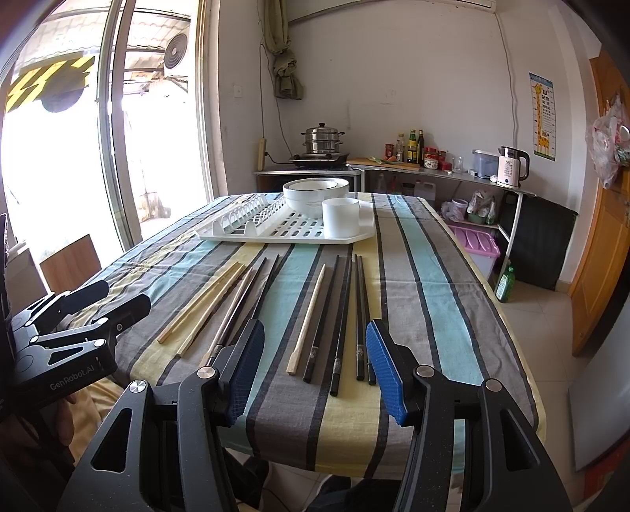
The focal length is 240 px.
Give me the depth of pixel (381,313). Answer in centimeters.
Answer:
27 centimeters
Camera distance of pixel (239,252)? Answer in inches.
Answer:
17 inches
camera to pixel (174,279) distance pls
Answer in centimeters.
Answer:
35 centimeters
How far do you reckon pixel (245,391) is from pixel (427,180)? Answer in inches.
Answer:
70 inches
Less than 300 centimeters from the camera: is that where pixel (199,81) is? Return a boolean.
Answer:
true
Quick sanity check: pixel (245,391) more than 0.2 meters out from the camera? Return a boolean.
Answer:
false
